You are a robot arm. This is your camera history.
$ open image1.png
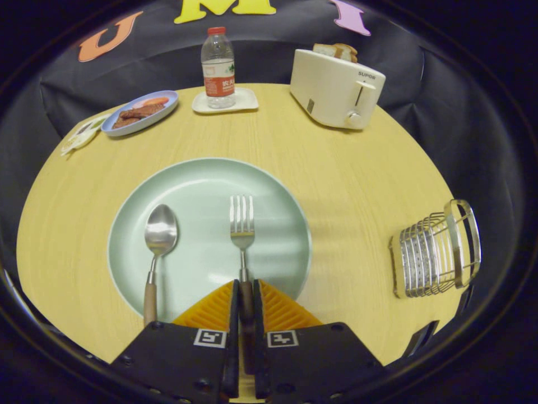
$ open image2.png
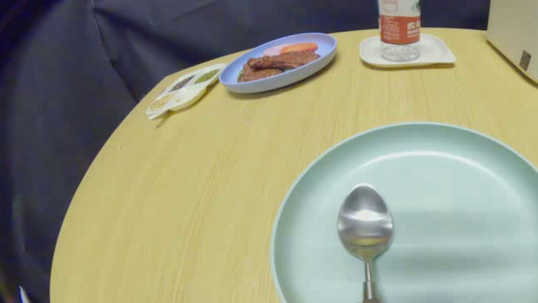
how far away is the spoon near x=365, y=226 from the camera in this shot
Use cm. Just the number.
16.7

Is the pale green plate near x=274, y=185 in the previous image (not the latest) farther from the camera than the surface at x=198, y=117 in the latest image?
Nope.

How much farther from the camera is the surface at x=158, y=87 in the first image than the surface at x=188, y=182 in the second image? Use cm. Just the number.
11.5

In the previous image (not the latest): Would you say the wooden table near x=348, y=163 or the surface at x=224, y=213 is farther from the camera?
wooden table near x=348, y=163

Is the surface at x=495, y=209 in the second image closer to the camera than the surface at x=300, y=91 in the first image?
Yep.

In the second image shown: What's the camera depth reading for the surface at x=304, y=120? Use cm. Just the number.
31.5

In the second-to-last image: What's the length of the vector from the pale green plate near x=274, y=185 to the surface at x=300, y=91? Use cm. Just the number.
29.6

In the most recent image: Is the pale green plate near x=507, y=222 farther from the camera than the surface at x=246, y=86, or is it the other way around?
surface at x=246, y=86

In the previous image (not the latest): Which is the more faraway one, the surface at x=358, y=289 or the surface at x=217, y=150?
surface at x=217, y=150

